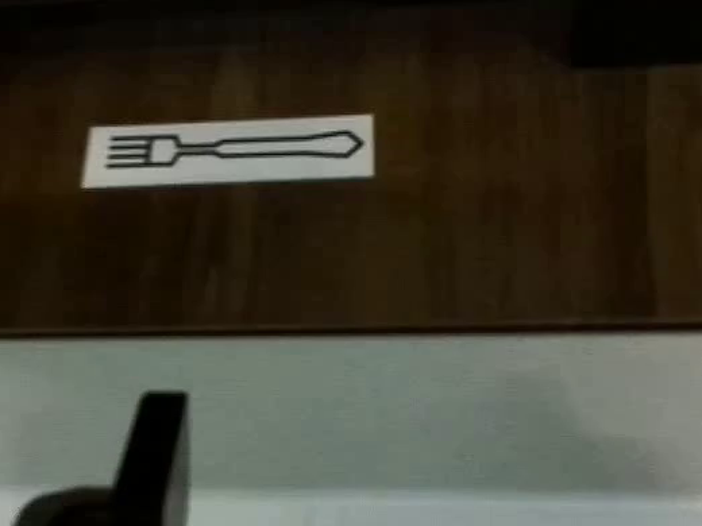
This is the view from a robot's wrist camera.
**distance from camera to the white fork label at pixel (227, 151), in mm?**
The white fork label at pixel (227, 151) sits about 241mm away.

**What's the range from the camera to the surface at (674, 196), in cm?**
Its depth is about 22.6cm.

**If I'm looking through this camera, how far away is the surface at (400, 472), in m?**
The camera is 0.193m from the surface at (400, 472).

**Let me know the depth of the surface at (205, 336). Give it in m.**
Roughly 0.213m.

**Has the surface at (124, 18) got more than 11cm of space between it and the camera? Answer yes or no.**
Yes.

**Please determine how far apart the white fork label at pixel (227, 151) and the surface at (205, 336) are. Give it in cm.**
Around 5.2cm, point to point.

